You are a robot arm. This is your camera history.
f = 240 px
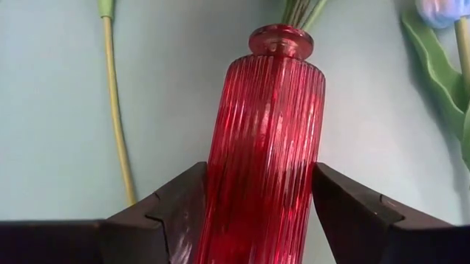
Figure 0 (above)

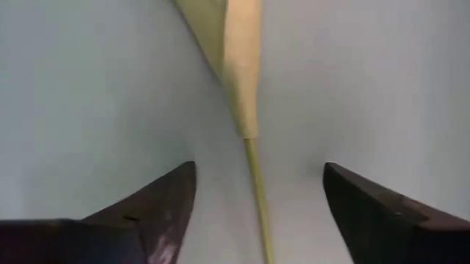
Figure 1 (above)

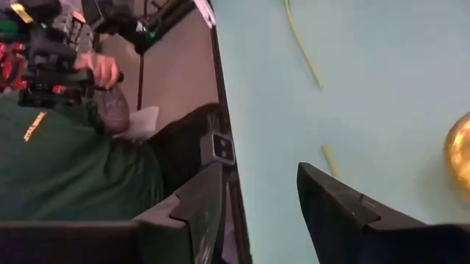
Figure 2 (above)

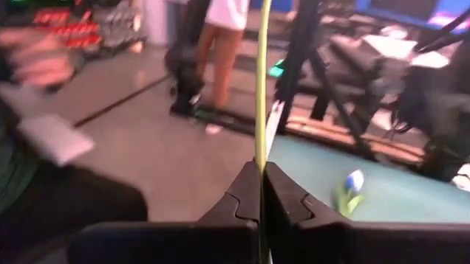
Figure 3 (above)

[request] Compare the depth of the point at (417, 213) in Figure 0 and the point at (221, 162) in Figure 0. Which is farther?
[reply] The farther one is the point at (221, 162) in Figure 0.
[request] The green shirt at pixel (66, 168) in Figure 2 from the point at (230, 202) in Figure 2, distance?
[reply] It comes to 14 inches.
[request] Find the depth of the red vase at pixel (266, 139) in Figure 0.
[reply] Close to 4 inches.
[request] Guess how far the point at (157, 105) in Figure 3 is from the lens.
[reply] Somewhere near 88 inches.
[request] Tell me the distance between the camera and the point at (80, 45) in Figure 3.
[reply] Roughly 103 inches from the viewpoint.
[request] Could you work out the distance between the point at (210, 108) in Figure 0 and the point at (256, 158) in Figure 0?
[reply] They're about 3 inches apart.
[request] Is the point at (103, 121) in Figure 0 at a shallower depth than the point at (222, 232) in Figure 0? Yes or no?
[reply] No
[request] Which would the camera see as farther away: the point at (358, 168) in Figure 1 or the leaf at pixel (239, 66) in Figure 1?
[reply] The point at (358, 168) in Figure 1.
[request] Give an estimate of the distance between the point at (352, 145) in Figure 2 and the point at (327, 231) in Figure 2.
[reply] Around 9 inches.
